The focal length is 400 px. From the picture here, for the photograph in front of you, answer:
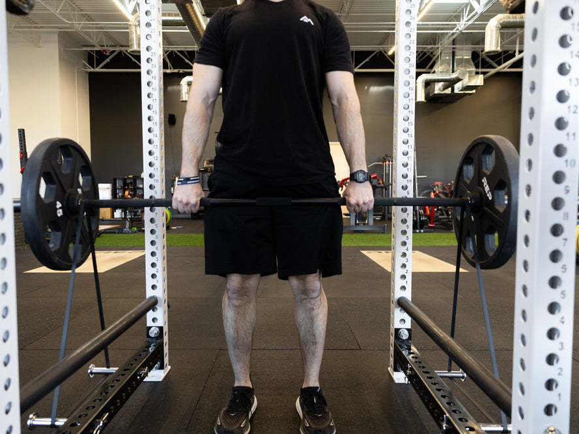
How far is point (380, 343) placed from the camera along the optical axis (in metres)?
2.10

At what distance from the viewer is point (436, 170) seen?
10432 mm

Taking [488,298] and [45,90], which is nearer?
[488,298]

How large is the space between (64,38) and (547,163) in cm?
1106

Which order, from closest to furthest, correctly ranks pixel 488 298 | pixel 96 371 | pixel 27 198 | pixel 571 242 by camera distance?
pixel 571 242 < pixel 27 198 < pixel 96 371 < pixel 488 298

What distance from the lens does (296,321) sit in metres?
1.45

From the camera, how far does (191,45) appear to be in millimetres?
9628

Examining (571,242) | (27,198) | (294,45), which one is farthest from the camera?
(294,45)

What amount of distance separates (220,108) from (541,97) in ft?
33.3

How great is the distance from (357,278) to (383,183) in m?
4.45

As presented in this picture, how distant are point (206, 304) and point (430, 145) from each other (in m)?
9.09

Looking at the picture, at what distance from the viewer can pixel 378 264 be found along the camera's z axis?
418cm

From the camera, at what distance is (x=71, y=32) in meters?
9.21

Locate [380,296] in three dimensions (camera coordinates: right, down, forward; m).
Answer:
(0.69, 0.60, 2.99)

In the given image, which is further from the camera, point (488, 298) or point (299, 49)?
point (488, 298)

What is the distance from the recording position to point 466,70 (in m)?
8.87

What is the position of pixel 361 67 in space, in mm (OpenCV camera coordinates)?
(1884, -3940, 10424)

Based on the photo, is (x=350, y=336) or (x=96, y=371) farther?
(x=350, y=336)

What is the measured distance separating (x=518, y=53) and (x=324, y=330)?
10.1 metres

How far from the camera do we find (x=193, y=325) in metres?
2.35

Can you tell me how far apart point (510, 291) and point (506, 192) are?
2389 mm

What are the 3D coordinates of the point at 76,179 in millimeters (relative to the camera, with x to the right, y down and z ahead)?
(-729, -129, 1343)

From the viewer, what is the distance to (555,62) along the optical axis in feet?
1.97
